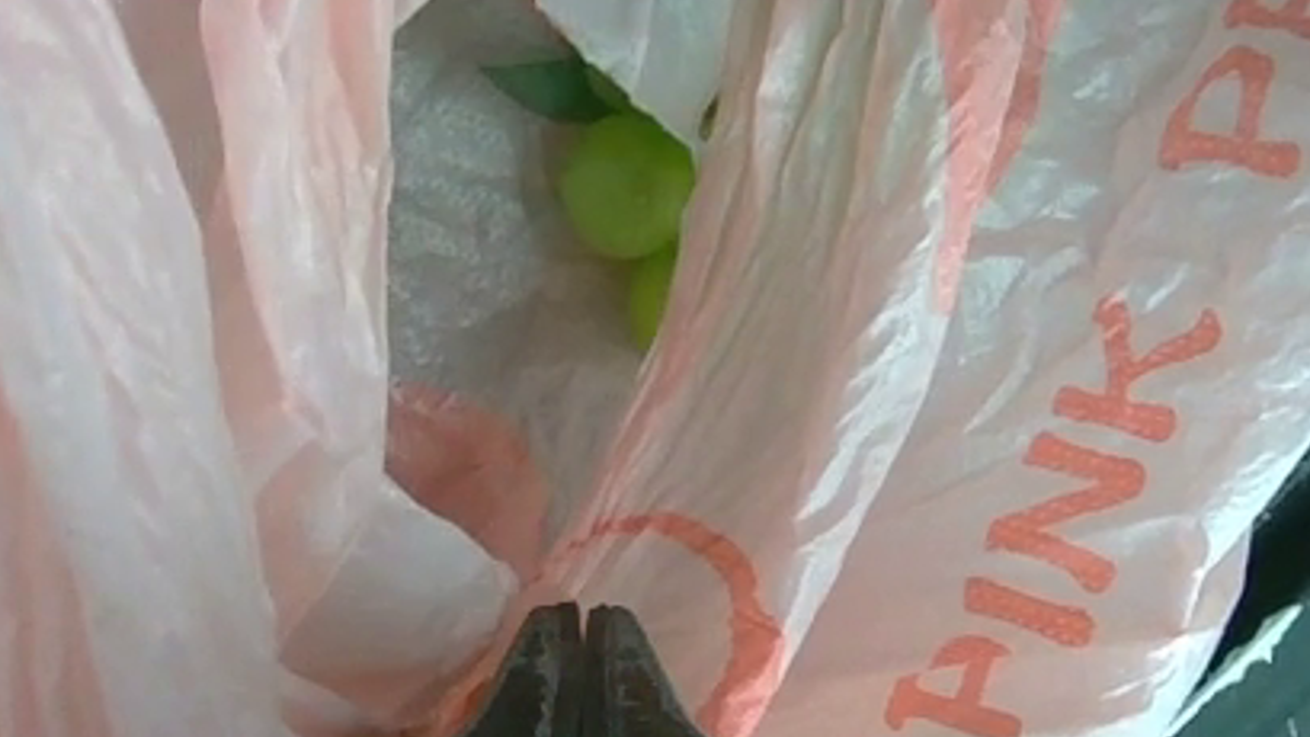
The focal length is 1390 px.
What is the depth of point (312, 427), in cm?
15.6
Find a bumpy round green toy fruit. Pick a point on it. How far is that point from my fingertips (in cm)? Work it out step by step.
Where the fingertips would meet: pixel (583, 641), depth: about 14.9 cm
Bumpy round green toy fruit: pixel (632, 161), depth: about 18.6 cm
Ahead = object depth - fingertip depth = 18.6 - 14.9 = 3.7 cm
Right of the fingertips: about 0.6 cm
Down from the fingertips: about -6.0 cm
Straight-line distance = sqrt(ahead^2 + right^2 + down^2) = sqrt(3.7^2 + 0.6^2 + (-6.0)^2) = 7.1 cm
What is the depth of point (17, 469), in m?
0.152
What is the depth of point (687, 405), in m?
0.178
